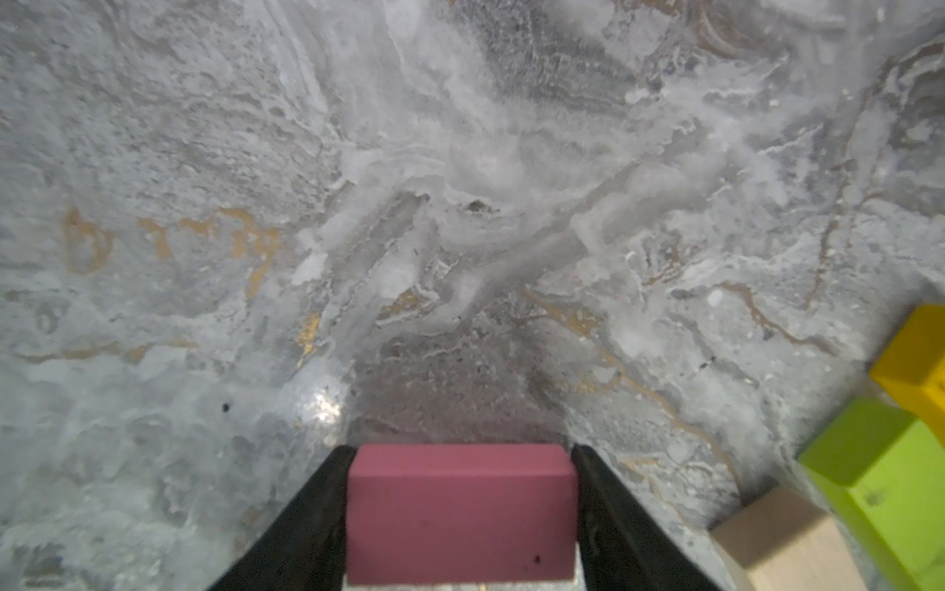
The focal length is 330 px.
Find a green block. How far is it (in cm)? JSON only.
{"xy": [858, 469], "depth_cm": 9.1}
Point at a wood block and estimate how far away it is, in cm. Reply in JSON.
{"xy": [782, 546], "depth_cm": 9.2}
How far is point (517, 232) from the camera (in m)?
0.10
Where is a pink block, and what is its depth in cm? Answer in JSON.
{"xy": [457, 513], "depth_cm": 8.0}
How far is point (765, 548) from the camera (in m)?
0.09
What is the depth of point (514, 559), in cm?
8.0
